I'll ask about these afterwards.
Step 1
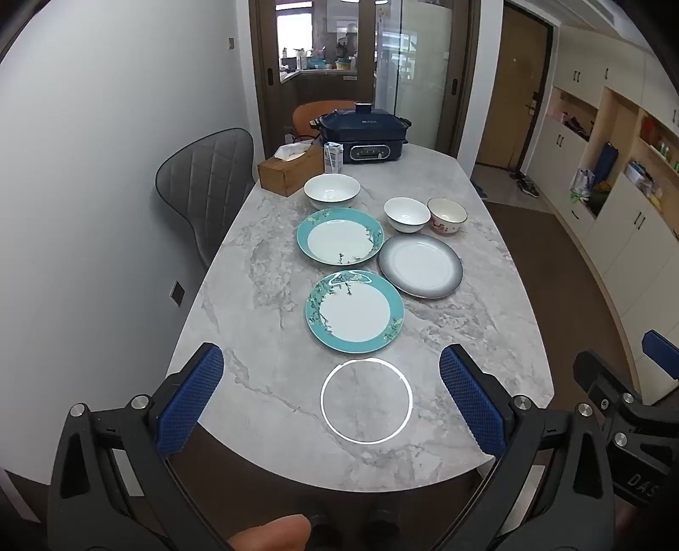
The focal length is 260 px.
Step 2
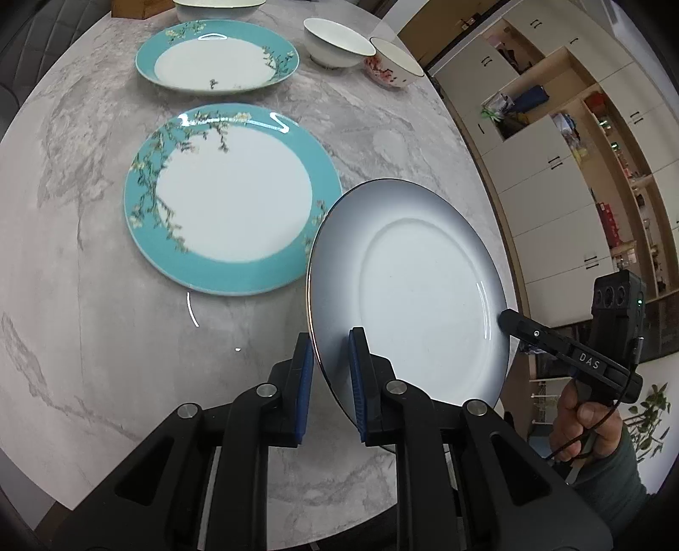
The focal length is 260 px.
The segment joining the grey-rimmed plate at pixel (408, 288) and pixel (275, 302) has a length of 10.4 cm.
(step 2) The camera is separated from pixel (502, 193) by 207.1 cm.
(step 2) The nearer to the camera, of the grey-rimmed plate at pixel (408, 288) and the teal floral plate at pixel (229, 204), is the grey-rimmed plate.
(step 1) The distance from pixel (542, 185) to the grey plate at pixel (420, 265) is 317.1 cm.
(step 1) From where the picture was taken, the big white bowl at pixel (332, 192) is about 76.6 cm away.
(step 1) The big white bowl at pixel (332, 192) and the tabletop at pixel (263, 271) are 33.4 cm apart.
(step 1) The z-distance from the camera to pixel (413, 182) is 86.1 cm.
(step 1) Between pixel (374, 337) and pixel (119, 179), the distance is 91.3 cm.
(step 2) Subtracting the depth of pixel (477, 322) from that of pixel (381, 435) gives -12.5 cm.
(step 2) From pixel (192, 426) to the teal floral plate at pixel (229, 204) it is 18.7 cm.
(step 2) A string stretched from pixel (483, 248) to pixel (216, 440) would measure 24.2 cm.
